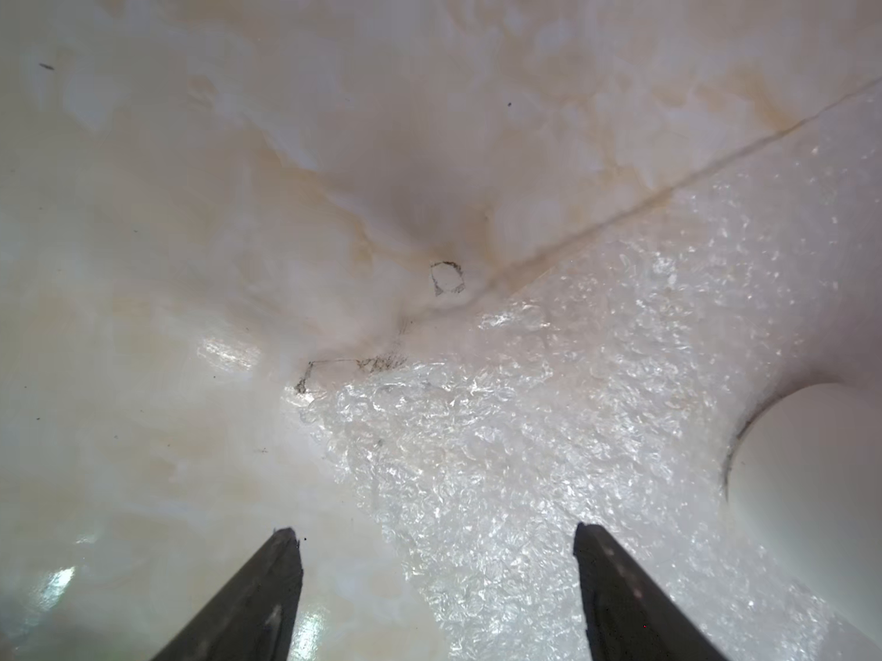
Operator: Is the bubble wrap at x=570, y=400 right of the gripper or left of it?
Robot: right
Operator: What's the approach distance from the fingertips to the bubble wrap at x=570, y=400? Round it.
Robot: 7 centimetres
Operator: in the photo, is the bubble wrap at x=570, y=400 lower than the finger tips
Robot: no
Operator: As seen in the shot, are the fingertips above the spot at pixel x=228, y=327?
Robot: no
